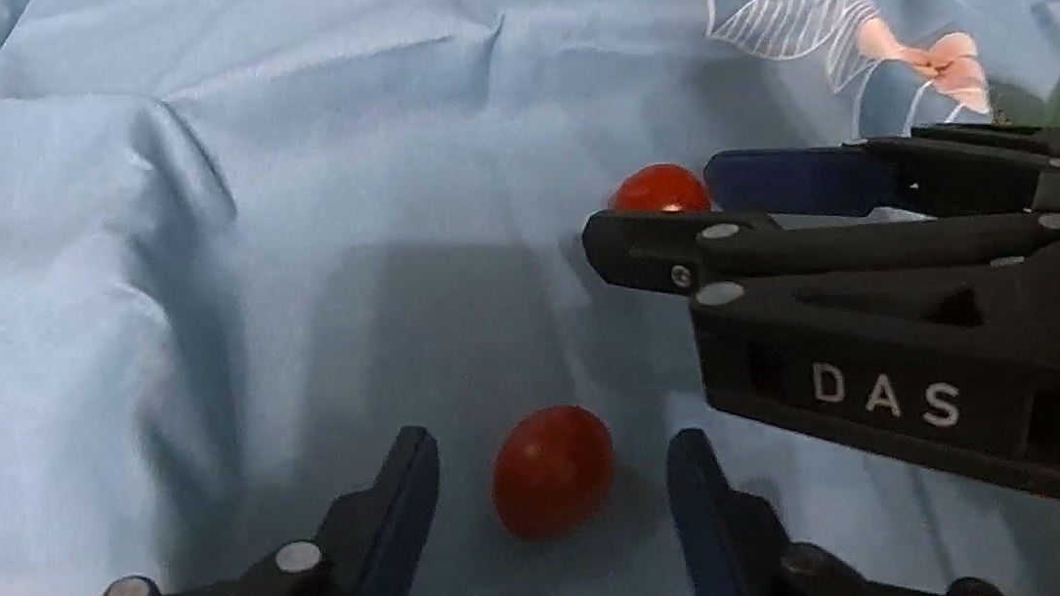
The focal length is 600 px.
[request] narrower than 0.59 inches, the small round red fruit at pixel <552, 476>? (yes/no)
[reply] No
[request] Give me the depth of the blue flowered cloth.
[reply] About 6.2 inches
